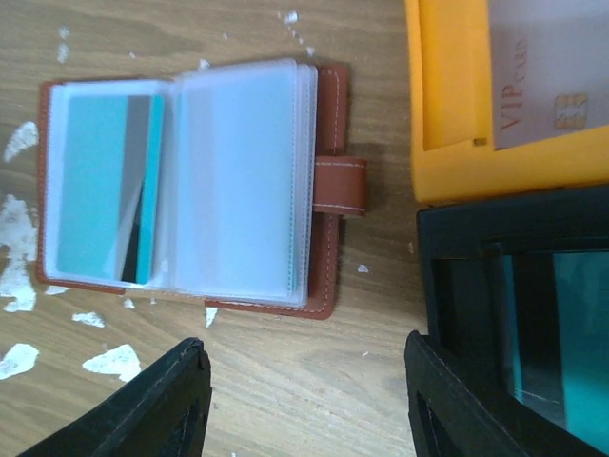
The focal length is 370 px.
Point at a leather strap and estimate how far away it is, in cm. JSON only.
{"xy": [339, 189], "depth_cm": 14.1}
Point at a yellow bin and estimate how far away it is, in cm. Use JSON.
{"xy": [458, 164], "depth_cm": 10.2}
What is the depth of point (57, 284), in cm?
18.8
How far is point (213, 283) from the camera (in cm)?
15.5
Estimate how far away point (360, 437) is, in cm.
15.1
